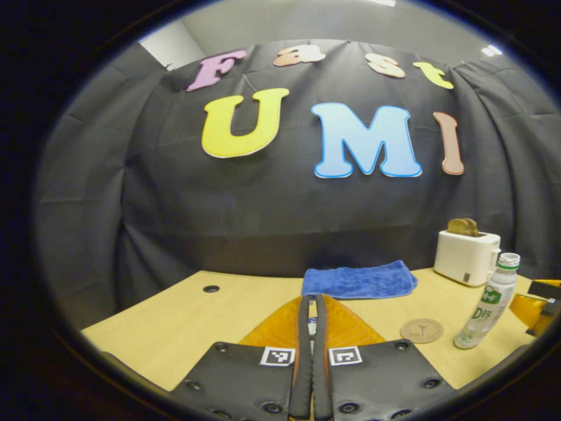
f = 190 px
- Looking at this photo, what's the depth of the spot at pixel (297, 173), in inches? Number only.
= 23.7
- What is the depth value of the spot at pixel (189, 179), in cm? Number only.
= 64.2
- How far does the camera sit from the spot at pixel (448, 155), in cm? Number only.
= 46.7
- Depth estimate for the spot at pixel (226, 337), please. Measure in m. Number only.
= 0.298
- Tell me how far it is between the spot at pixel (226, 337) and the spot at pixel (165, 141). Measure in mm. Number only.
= 839
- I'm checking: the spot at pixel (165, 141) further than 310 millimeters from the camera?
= yes
